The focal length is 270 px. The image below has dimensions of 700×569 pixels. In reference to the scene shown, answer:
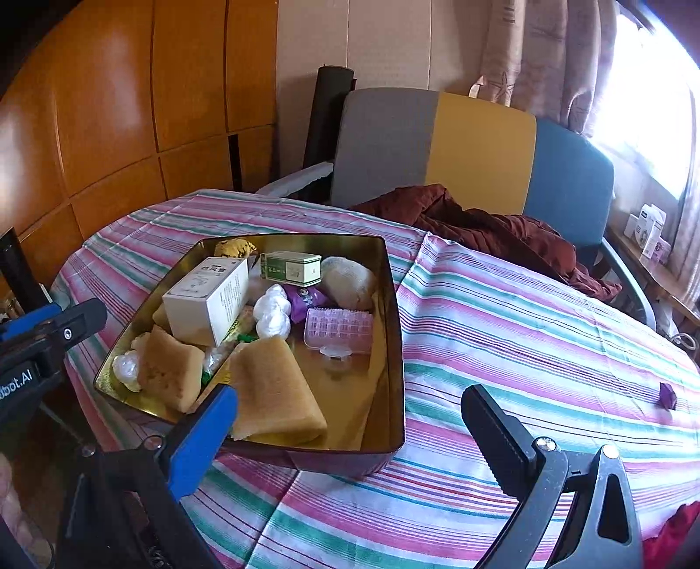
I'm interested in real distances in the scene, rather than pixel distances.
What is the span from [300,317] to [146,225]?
61.5 centimetres

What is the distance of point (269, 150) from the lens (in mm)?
1249

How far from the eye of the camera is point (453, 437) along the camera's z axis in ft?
0.656

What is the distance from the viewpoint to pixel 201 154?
0.884 m

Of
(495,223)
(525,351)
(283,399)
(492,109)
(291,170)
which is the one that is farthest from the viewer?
(291,170)

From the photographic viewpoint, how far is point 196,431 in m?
0.073

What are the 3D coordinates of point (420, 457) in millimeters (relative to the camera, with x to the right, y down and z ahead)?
(58, 122, 187)

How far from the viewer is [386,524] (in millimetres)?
146

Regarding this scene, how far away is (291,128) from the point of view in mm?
1227

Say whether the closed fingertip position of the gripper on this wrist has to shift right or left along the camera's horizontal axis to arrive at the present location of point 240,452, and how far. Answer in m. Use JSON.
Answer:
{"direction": "left", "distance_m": 0.081}

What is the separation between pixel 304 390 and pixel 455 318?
23.1 cm

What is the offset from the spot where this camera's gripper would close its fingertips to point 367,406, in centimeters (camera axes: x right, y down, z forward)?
(1.6, 5.2, 9.7)

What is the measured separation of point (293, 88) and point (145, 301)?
1.418 metres

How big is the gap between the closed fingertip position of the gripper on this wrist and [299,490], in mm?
114

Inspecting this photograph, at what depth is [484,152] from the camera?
29.22 inches

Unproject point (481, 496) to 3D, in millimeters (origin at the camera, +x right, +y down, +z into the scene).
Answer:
(107, 152, 156)

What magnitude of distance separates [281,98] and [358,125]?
64.0cm

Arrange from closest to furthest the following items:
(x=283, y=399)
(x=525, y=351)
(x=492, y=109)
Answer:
(x=283, y=399) → (x=525, y=351) → (x=492, y=109)

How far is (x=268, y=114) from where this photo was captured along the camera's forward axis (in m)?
1.129

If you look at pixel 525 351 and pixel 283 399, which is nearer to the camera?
pixel 283 399

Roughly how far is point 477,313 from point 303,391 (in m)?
0.265

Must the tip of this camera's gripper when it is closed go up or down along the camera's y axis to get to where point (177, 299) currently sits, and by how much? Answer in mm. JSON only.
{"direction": "up", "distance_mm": 43}

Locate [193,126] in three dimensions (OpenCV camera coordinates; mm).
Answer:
(-630, -731, 773)

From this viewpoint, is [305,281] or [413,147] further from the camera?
[413,147]

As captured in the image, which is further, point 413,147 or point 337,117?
point 337,117

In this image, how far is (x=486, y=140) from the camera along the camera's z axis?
720mm

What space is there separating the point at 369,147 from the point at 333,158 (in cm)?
20.6
